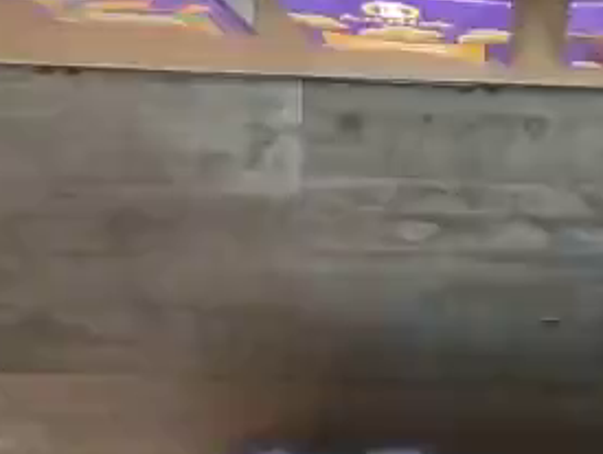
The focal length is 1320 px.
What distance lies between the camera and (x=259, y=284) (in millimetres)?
1015

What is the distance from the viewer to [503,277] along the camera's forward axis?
3.238ft

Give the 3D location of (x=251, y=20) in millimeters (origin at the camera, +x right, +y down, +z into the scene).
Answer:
(-34, -142, 933)

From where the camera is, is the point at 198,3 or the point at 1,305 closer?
the point at 198,3

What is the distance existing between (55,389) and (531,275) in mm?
372

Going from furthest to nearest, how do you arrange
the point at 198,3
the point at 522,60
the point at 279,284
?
1. the point at 279,284
2. the point at 522,60
3. the point at 198,3

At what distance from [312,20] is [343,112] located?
0.19m

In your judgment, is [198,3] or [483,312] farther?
[483,312]

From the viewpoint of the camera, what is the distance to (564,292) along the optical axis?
3.213 ft

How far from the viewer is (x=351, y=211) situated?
3.303ft

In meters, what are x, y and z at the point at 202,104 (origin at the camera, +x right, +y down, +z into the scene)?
(-0.074, -0.093, 1.027)

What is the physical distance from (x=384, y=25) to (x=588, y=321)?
11.96 inches

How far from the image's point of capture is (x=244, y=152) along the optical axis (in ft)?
3.35

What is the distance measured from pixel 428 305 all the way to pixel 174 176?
8.54 inches

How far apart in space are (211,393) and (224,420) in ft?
0.07

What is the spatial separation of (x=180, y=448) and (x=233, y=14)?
0.34 metres

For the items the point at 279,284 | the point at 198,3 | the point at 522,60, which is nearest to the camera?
the point at 198,3

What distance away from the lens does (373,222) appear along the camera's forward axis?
100.4cm

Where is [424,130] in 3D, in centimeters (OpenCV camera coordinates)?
(9.2, -7.3, 100.1)

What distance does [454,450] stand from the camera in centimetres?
98.7

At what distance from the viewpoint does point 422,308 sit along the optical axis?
996 mm

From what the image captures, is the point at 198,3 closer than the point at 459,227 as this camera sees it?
Yes

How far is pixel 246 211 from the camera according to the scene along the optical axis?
1.02 meters
